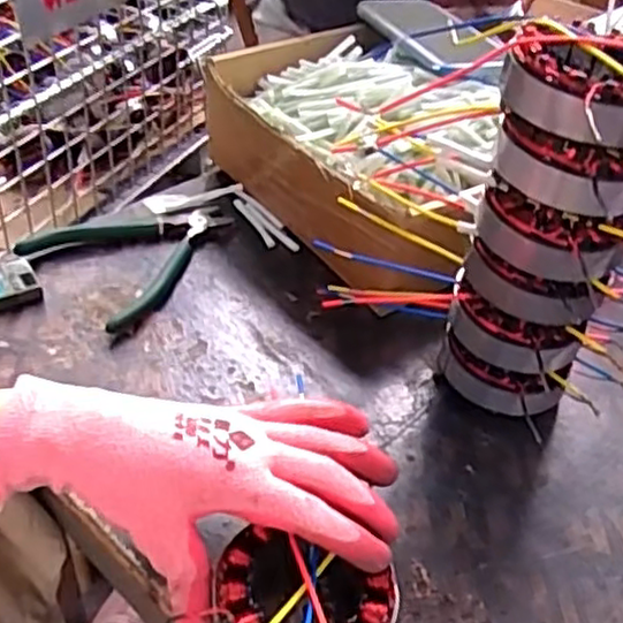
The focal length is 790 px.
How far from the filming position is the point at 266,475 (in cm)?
37.1

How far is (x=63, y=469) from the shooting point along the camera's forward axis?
0.359 metres

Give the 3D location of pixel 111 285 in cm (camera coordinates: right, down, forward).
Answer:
(-13.8, -1.8, 56.5)

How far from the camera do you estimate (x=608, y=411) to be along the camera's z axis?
0.521 metres

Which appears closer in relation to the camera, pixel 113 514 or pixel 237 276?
pixel 113 514

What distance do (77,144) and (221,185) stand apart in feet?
2.311

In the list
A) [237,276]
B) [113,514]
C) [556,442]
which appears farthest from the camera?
[237,276]

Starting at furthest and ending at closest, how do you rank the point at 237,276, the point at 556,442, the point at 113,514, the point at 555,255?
the point at 237,276, the point at 556,442, the point at 555,255, the point at 113,514

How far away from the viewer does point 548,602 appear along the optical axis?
0.415 meters

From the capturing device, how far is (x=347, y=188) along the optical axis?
52.2 centimetres

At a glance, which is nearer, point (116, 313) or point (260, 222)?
point (116, 313)

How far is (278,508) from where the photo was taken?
36.8 centimetres

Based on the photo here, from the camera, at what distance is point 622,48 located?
373 millimetres

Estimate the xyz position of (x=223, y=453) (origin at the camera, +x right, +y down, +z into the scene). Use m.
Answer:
(-0.040, 0.065, 0.370)

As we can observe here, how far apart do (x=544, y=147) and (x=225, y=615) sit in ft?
0.883

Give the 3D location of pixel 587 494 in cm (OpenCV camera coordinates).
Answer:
(16.9, 11.2, 47.0)

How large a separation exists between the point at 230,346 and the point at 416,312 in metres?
0.127

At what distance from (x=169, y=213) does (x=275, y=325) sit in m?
0.137

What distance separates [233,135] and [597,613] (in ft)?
1.440

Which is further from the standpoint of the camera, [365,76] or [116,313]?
[365,76]

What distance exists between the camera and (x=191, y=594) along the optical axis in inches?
14.77

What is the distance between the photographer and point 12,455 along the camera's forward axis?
35.3 centimetres

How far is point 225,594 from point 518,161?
25.7 cm
